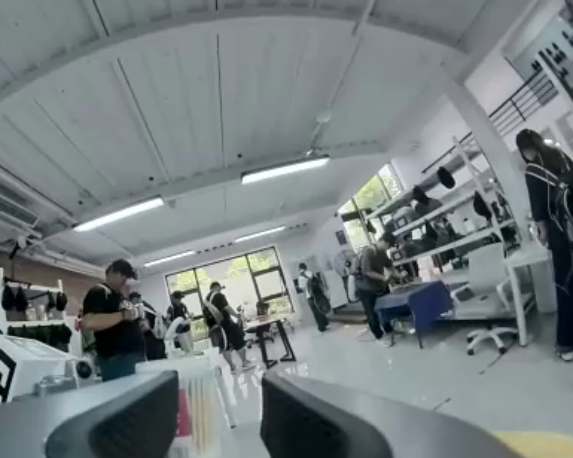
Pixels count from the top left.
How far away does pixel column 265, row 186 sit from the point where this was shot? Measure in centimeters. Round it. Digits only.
388

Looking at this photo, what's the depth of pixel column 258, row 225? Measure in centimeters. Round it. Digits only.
480

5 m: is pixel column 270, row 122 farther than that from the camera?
no

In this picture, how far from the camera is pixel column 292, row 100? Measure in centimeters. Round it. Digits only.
233

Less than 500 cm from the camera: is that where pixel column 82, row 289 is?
yes

